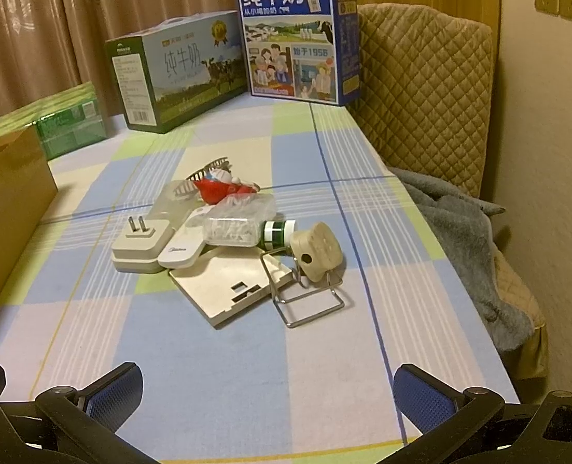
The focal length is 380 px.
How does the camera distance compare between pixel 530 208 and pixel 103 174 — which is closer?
pixel 103 174

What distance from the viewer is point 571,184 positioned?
0.675m

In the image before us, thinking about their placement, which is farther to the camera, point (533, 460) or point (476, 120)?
point (476, 120)

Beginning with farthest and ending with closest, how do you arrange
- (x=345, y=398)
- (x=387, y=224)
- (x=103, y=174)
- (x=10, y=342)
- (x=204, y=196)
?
(x=103, y=174) > (x=204, y=196) > (x=387, y=224) > (x=10, y=342) > (x=345, y=398)

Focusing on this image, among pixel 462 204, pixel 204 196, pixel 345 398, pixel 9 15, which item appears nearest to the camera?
pixel 345 398

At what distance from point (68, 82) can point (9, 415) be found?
1.896 metres

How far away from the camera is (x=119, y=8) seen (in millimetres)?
1367

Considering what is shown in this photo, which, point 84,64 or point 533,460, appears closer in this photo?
point 533,460

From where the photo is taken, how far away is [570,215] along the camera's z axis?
0.690 metres

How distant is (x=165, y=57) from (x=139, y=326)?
53.8 cm

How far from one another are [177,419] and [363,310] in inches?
6.99

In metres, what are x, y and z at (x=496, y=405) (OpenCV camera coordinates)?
(0.050, 0.039, 0.075)

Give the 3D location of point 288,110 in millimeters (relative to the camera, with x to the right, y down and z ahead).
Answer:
(7, -243, 746)

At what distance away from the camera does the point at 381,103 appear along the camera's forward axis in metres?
0.839

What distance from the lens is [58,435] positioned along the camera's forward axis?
64mm

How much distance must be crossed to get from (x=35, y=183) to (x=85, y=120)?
0.251 metres

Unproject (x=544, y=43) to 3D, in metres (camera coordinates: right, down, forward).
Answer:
(0.580, -0.442, 0.657)

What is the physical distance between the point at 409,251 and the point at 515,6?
80.0 centimetres

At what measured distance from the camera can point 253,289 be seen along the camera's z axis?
35.0 centimetres

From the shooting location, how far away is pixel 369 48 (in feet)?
2.553

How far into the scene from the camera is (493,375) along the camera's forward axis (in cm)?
25.5

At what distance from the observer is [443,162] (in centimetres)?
92.1

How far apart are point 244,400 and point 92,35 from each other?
1682mm
